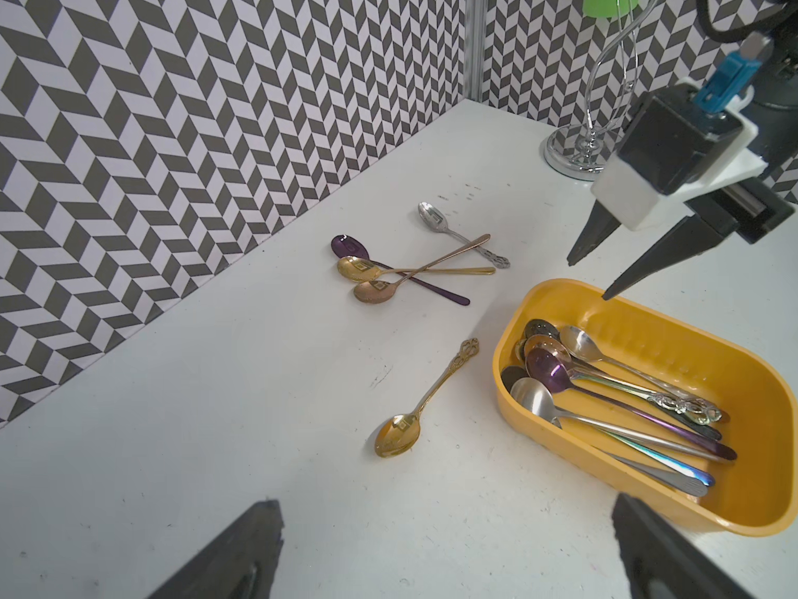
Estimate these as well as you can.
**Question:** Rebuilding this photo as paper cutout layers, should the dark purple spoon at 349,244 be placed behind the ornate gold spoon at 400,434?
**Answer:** yes

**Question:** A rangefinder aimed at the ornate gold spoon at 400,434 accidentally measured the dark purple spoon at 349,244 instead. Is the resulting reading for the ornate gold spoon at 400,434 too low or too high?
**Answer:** too high

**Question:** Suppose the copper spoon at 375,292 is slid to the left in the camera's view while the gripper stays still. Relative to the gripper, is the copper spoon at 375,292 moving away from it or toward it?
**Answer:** away from it

